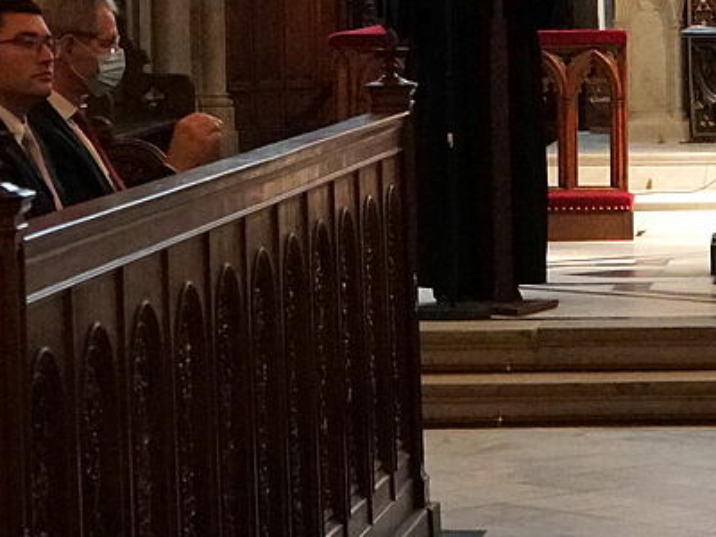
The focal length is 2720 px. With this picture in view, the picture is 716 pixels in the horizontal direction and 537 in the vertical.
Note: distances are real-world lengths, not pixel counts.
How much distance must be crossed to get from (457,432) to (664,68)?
644 cm

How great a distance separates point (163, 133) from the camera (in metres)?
12.6

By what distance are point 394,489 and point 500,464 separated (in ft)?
3.98

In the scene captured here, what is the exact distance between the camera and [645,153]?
13318 millimetres

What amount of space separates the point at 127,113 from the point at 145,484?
910cm

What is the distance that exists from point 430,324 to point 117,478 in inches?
166

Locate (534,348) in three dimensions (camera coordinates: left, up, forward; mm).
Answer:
(-502, -227, 7792)

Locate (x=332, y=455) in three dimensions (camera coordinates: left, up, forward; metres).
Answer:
(0.05, -0.37, 5.33)

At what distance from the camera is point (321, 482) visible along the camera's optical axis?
5.17 metres

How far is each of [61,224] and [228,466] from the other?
40.7 inches

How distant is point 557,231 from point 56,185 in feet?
19.2

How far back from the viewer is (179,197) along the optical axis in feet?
13.4

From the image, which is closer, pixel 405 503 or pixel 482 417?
pixel 405 503

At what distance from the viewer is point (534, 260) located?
8.13 metres

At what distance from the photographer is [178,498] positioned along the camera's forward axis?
4059mm

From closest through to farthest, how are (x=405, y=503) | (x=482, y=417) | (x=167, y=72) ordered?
(x=405, y=503) < (x=482, y=417) < (x=167, y=72)

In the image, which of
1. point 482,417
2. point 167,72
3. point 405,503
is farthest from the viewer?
point 167,72

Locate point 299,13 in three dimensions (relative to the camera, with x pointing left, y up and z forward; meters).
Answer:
(0.33, 1.46, 15.56)

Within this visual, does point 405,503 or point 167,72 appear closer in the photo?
point 405,503

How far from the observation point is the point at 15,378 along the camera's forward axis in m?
3.31

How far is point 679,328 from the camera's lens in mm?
7823

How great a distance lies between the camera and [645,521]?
6249 millimetres
